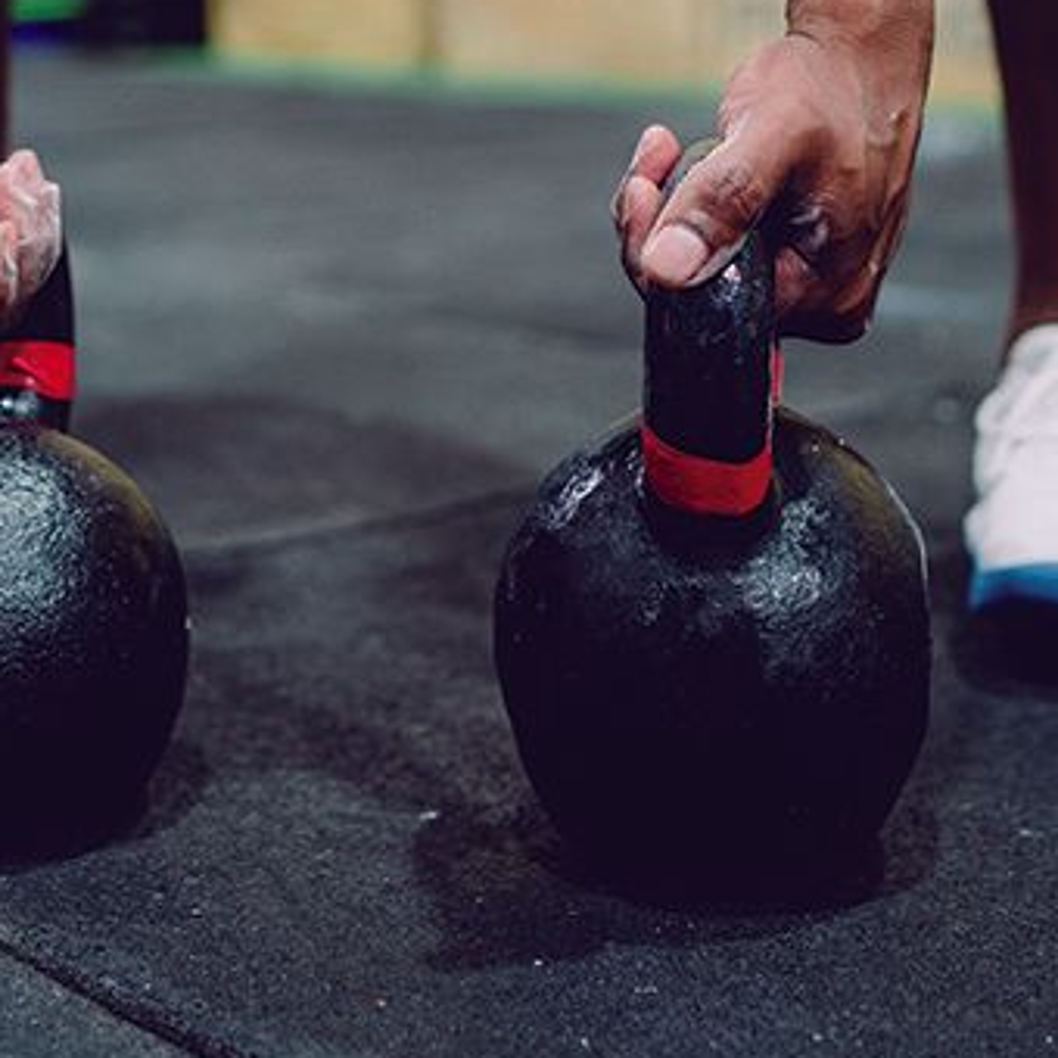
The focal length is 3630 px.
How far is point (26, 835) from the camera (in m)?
1.466
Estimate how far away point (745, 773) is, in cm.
138.2
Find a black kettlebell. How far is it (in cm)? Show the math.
Location: (717, 614)
Endpoints: (698, 147), (723, 875)
Size in pixels = √((723 − 698)² + (875 − 147)²) = 728 px
True size ≈ 27.9 cm
Distance from the camera = focal length × true size / size in pixels = 3630 × 27.9 / 728 = 139.1 cm
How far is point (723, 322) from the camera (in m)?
1.334
